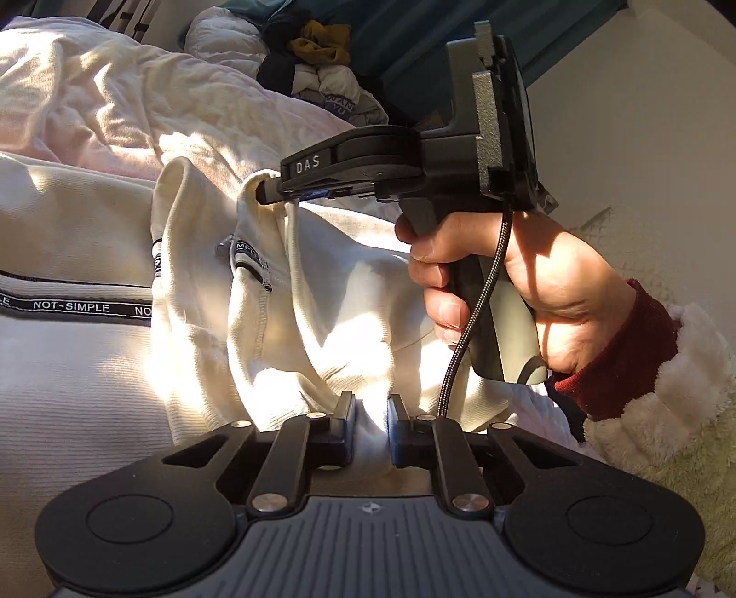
**How far would I have to move to get from the spot at column 520, row 266 to the spot at column 576, row 161 in a straight line? (in m)**
I get 1.81m.

**The spot at column 169, row 84 and the spot at column 610, row 166: how much farther off is the second one? (in m)**
Around 1.02m, I think.

**What's the depth of the spot at column 238, row 90 in this frame? (in m)**
0.36m or so.

**Guess how far the spot at column 404, row 114 is from the lens. (in m)**
1.60m.

**Does the spot at column 402, row 80 lie beyond 1m of the camera? (yes/no)**
yes

**Please verify whether the lens is less than 0.2m from the spot at column 520, row 266. (yes/no)**
yes

**How far is the spot at column 402, row 80 away from the spot at column 169, row 84? (in m)**
I get 1.54m.

